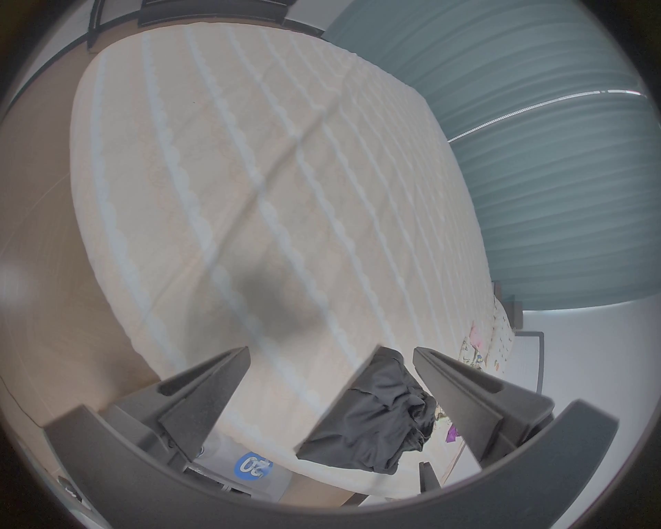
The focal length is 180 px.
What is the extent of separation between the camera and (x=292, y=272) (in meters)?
0.188

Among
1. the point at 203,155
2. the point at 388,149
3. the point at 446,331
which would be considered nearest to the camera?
the point at 203,155

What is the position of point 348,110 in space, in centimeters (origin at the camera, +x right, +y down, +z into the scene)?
(3.7, -29.9, 28.0)

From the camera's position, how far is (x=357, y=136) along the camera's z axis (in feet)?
0.922

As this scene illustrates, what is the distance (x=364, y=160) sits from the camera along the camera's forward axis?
0.282m

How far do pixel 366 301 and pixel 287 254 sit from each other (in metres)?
0.131

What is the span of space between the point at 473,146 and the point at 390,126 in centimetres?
119.7

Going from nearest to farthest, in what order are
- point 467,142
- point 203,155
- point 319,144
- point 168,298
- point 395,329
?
1. point 168,298
2. point 203,155
3. point 319,144
4. point 395,329
5. point 467,142

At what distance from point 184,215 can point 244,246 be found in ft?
0.208

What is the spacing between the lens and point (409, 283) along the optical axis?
1.045 feet

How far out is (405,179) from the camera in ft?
1.178

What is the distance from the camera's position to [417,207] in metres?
0.376

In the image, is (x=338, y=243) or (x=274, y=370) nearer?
(x=274, y=370)

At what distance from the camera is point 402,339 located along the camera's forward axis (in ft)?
0.959

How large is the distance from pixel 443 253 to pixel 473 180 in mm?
1213

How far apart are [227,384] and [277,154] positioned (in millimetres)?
223

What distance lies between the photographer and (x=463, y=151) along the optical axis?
1015 millimetres

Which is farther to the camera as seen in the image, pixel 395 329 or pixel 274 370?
pixel 395 329

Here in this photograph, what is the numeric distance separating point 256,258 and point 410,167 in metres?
0.425

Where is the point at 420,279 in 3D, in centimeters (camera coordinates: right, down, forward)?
(18.7, 3.1, 34.4)

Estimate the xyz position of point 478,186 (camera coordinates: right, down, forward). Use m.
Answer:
(1.169, -0.606, 1.076)

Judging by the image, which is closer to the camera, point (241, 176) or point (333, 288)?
point (241, 176)

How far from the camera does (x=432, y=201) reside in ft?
1.447
